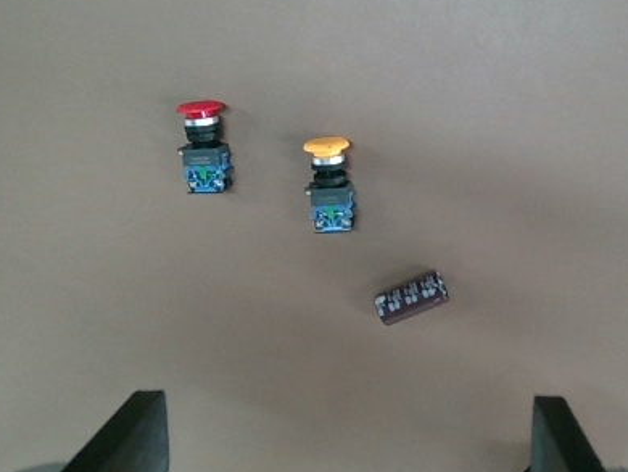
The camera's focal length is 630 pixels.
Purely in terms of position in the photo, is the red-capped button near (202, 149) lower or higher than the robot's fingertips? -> The red-capped button near (202, 149) is higher in the photo.
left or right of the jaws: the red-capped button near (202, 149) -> That's left.
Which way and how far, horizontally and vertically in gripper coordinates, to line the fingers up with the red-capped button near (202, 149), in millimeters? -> Shift 154 millimeters to the left and 47 millimeters up.
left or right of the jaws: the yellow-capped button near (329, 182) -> That's left.
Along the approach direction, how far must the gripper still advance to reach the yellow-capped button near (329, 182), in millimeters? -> Approximately 377 millimeters.
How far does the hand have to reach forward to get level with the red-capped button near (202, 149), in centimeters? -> Approx. 38.3 centimeters.
